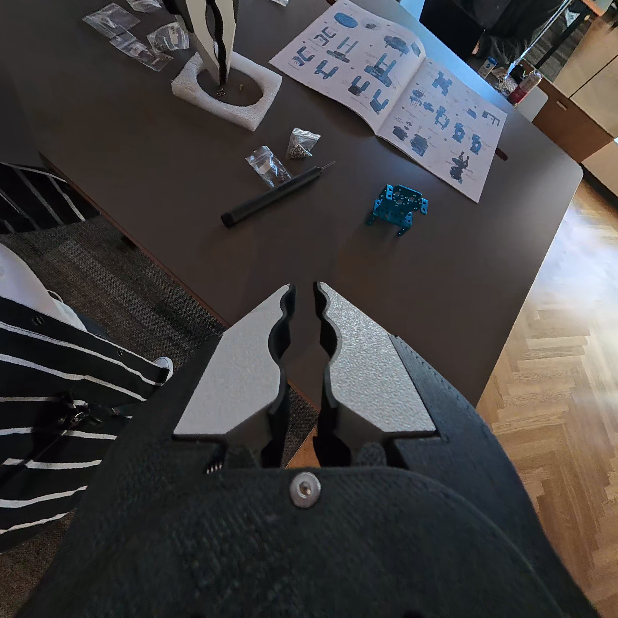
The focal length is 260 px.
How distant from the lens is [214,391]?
75 mm

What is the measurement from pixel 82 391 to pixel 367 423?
379 mm

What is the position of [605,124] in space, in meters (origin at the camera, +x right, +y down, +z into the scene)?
(2.292, -1.428, 2.002)

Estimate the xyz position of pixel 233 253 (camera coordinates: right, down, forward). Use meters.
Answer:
(-0.090, -0.066, 0.308)

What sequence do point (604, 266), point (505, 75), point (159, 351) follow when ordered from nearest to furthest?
point (159, 351) → point (505, 75) → point (604, 266)

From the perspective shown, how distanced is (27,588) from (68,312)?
121.3 cm

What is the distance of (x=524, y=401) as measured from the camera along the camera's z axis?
64.06 inches

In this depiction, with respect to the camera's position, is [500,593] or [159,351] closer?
[500,593]

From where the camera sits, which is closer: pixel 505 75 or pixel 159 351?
pixel 159 351

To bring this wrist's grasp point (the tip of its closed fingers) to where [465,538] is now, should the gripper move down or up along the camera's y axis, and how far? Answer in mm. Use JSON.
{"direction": "down", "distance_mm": 52}

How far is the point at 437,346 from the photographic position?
34.2 centimetres

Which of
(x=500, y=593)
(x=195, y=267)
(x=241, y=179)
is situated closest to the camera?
(x=500, y=593)

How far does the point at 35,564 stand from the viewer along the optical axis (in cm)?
87.6

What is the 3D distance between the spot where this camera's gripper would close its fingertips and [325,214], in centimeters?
23.7

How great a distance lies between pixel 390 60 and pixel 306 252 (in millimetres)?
433

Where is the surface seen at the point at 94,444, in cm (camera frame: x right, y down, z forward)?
(-26.5, 16.7, 32.0)

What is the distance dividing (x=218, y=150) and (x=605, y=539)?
2659mm

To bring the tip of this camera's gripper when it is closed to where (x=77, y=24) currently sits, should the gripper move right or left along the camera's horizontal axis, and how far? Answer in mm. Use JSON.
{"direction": "left", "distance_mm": 305}

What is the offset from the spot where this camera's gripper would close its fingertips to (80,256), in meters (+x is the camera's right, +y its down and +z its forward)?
(-1.076, -0.235, 1.072)

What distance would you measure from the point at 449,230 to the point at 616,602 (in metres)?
2.450

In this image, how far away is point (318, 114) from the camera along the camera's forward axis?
16.11 inches

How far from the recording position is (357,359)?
86 mm

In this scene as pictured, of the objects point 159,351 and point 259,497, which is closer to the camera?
point 259,497

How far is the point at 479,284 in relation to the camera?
393 mm

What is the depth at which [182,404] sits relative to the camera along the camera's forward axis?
71mm

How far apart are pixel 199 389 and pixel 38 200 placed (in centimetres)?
47.7

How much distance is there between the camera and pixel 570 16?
275.1 cm
